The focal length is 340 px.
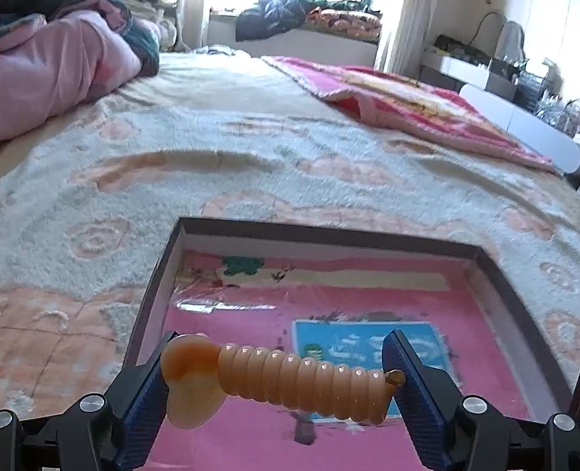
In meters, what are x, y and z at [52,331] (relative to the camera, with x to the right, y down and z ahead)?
(-0.177, 0.069, 0.198)

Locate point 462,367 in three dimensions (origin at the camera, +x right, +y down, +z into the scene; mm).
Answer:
(136, 102, 225)

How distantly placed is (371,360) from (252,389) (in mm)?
152

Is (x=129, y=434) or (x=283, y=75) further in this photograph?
(x=283, y=75)

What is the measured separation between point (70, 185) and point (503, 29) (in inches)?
121.30

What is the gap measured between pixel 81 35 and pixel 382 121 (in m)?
0.675

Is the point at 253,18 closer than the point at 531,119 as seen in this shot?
No

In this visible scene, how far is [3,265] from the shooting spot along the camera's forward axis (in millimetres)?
232

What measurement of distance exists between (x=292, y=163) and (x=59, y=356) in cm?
38.1

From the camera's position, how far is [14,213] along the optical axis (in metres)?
0.291

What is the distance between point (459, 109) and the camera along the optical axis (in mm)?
1158

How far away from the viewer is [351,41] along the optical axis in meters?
2.409

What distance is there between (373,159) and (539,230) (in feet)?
1.020

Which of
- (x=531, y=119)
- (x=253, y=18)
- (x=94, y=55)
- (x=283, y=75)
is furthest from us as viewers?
(x=253, y=18)

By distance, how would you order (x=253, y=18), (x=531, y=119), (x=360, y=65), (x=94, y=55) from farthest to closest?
(x=360, y=65) → (x=253, y=18) → (x=531, y=119) → (x=94, y=55)

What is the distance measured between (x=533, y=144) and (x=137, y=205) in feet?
6.501

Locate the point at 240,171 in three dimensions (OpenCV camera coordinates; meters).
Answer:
(-0.065, -0.084, 0.434)

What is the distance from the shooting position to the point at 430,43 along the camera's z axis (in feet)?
7.961

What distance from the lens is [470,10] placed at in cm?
220.5

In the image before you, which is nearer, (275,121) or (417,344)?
(417,344)

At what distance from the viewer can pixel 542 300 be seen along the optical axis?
313 millimetres

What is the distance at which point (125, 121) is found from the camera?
546 mm

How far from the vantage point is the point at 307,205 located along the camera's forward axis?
1.281ft
